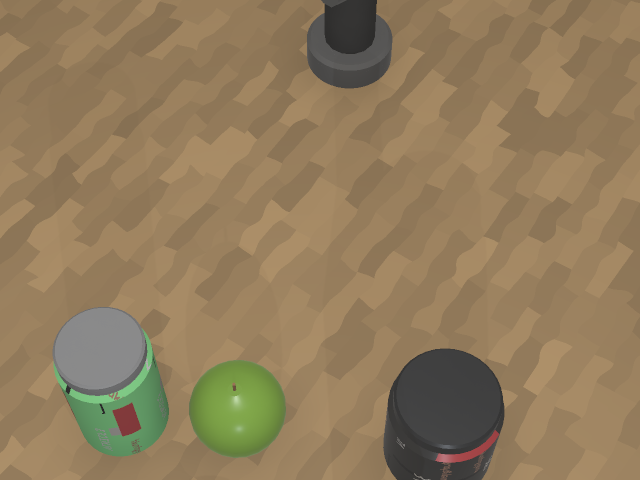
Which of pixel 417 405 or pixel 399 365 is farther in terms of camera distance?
pixel 399 365

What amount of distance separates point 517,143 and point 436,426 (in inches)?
14.68

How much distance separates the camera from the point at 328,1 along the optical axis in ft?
3.410

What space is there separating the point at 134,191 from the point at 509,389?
0.397 meters

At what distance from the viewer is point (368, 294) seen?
3.296 feet

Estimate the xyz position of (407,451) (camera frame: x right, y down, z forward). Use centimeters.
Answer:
(6.6, 16.0, 84.3)

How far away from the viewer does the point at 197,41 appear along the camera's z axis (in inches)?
45.97

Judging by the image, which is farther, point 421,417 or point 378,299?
point 378,299

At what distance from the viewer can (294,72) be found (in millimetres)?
1145

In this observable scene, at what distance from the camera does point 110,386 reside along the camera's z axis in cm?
81.5

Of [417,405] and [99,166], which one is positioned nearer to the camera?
[417,405]

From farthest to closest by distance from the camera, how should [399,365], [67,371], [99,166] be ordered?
1. [99,166]
2. [399,365]
3. [67,371]

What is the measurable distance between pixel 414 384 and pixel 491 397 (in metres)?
0.058

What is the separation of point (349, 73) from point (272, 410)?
0.382 metres

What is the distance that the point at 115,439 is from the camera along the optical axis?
0.887 metres

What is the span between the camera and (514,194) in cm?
106.2

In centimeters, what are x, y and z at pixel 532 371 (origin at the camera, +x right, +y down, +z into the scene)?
(18.3, 11.3, 96.3)

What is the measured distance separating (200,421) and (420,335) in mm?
217

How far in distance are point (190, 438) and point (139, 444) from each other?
0.046 meters

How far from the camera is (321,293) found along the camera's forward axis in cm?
100.5

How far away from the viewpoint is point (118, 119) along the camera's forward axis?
1.113 m

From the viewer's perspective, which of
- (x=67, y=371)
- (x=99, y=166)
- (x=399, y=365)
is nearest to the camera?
(x=67, y=371)

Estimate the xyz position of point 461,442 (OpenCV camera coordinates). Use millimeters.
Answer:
(103, 148, 817)
